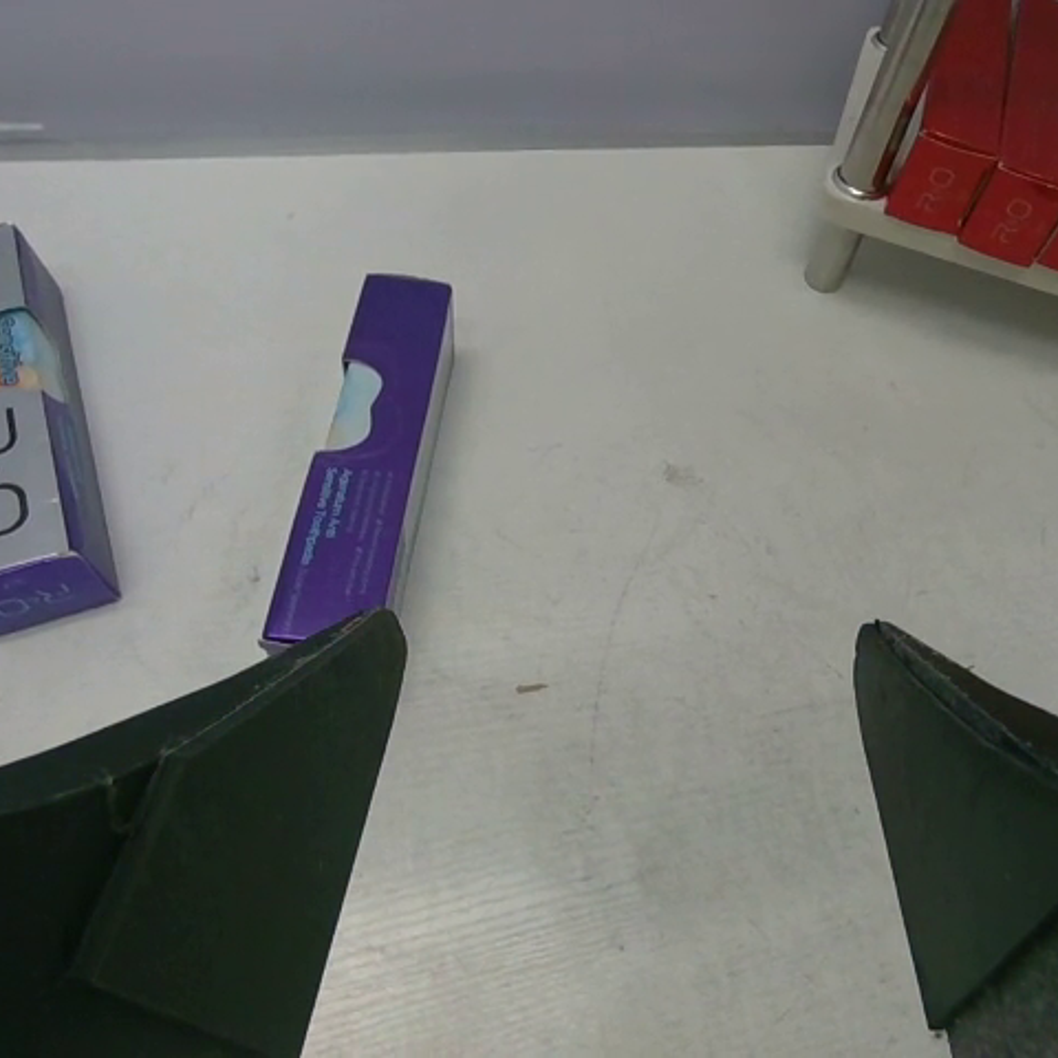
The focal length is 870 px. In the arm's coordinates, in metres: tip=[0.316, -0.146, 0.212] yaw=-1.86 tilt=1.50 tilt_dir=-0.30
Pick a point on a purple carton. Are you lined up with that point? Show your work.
Purple carton: pixel (34, 563)
Where the gripper would land, going straight down: (557, 899)
Gap right in the picture ≈ -0.197 m
Gap up in the picture ≈ 0.093 m
Picture right, in the arm's axes = (cos(yaw), sin(yaw)) = (cos(-1.86), sin(-1.86)) = (-0.285, -0.958)
Picture up, in the arm's axes = (-sin(yaw), cos(yaw)) = (0.958, -0.285)
Move = gap right × picture right + gap up × picture up = -0.197 × (-0.285, -0.958) + 0.093 × (0.958, -0.285) = (0.145, 0.162) m
Target = tip + move = (0.316, -0.146) + (0.145, 0.162) = (0.461, 0.016) m
Distance to move = √(0.145² + 0.162²) = 0.217 m
Lined up (within 0.02 m)? 0.217 ≥ 0.02, so no
